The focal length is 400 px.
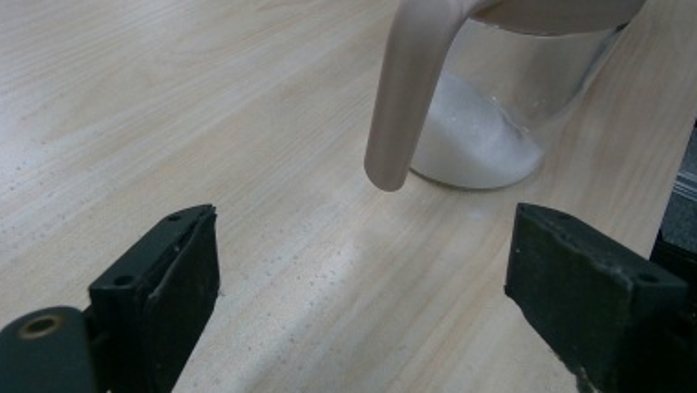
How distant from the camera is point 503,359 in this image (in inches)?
5.42

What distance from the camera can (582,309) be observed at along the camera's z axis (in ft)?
0.247

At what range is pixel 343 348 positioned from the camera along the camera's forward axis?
136 millimetres

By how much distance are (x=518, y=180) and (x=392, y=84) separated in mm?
96

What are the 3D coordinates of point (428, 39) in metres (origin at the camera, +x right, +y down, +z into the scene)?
(0.022, -0.043, 0.108)

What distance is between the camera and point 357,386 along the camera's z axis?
12.9 centimetres

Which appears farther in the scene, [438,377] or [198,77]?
[198,77]

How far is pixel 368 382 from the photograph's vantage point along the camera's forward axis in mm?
130

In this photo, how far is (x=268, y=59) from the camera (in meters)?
0.236

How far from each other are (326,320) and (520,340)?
0.069 meters

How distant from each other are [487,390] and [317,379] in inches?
2.20

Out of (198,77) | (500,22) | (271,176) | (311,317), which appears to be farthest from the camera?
(198,77)

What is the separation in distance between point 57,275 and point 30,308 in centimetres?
1.3

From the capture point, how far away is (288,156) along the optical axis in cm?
18.8

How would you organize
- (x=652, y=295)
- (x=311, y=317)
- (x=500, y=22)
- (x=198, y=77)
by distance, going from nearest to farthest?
(x=652, y=295)
(x=500, y=22)
(x=311, y=317)
(x=198, y=77)

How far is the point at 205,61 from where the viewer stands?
0.230m

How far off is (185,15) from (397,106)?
0.207 m

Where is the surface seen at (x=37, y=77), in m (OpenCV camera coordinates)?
(-0.171, -0.066, 0.210)

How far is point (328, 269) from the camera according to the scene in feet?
0.505

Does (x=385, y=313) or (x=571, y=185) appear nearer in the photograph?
(x=385, y=313)

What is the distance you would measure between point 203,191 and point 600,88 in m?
0.233

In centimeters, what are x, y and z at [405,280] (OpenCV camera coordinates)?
(2.2, 3.2, 15.3)

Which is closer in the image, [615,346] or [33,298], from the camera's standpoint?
[615,346]
